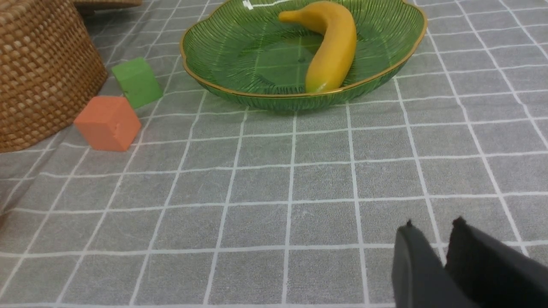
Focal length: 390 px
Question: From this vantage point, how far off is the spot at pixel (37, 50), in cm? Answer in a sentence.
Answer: Seen from the camera, the spot at pixel (37, 50) lies at a depth of 36 cm.

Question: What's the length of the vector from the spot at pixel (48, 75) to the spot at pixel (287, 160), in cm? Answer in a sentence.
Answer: The segment joining the spot at pixel (48, 75) and the spot at pixel (287, 160) has a length of 25 cm.

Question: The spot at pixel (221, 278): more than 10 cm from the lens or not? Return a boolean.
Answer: true

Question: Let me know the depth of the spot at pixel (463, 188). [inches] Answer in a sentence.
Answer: Seen from the camera, the spot at pixel (463, 188) lies at a depth of 11 in.

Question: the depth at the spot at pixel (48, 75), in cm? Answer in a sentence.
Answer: The spot at pixel (48, 75) sits 37 cm from the camera.

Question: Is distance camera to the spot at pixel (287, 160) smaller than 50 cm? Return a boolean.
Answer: true

